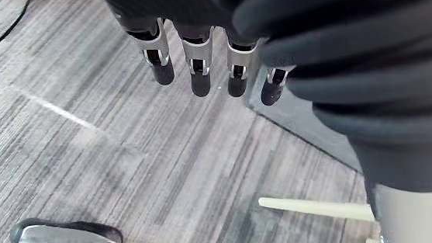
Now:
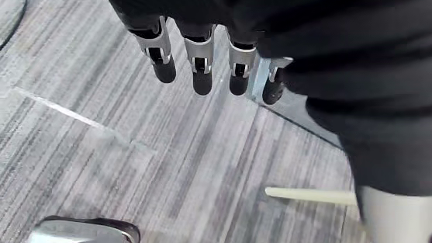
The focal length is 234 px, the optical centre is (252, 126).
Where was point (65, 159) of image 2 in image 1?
[53, 158]
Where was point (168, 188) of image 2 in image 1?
[156, 193]
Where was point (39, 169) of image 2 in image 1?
[26, 167]
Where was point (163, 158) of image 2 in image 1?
[153, 162]
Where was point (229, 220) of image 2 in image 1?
[219, 230]
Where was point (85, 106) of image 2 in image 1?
[78, 107]
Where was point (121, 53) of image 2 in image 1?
[119, 57]
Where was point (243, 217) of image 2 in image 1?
[234, 227]
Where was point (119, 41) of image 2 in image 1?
[119, 45]
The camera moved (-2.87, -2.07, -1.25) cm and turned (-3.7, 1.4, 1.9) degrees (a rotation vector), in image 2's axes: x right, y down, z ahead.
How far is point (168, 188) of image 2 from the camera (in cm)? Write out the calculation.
In image 1: (156, 193)
Lens distortion: small
With the camera's turn undone = (156, 193) rotated by (3.7, -1.4, -1.9) degrees = (153, 181)
Disparity in x = 153 - 168 = -15 px
Pixels from centre = 153 - 252 = -99 px
Depth = (focal length * move right - pixels from centre * move ahead) / disparity = (234 * (-2.87) - (-99) * (-1.25)) / (-15) = (-671.58 - 123.75) / (-15) = -795.33 / (-15) = 53.0 cm
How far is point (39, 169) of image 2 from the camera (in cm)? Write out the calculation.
In image 1: (26, 167)
Lens distortion: small
With the camera's turn undone = (26, 167) rotated by (3.7, -1.4, -1.9) degrees = (18, 160)
Disparity in x = 18 - 39 = -21 px
Pixels from centre = 18 - 252 = -234 px
Depth = (focal length * move right - pixels from centre * move ahead) / disparity = (234 * (-2.87) - (-234) * (-1.25)) / (-21) = (-671.58 - 292.5) / (-21) = -964.08 / (-21) = 45.9 cm
